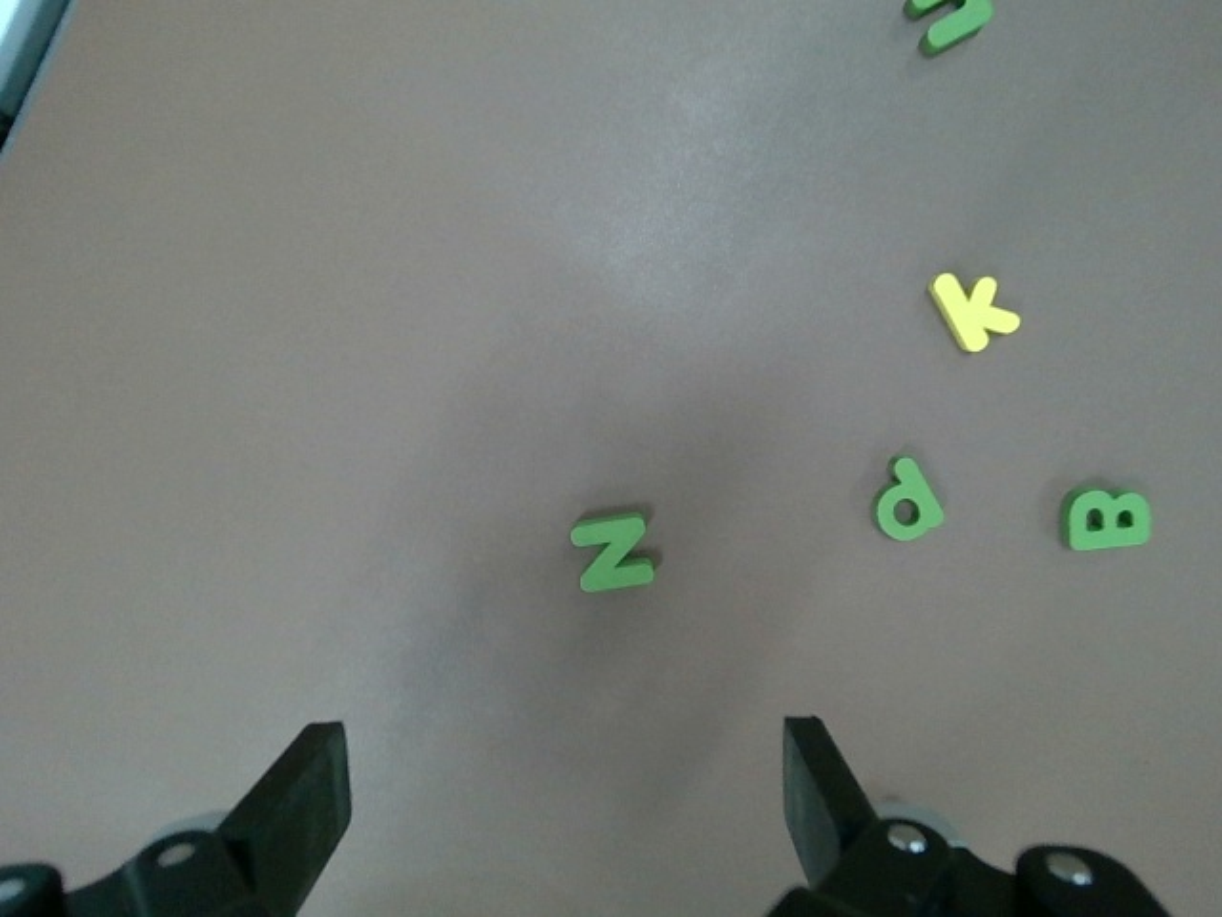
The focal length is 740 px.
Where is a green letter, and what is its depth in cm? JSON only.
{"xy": [909, 488], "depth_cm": 29.9}
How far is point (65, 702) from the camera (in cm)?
34.2
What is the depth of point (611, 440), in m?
0.307
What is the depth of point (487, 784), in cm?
34.0
